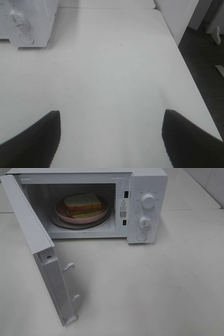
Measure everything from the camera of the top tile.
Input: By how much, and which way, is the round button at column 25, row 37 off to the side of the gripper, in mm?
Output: 224mm to the left
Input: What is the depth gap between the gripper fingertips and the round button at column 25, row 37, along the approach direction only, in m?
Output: around 0.382m
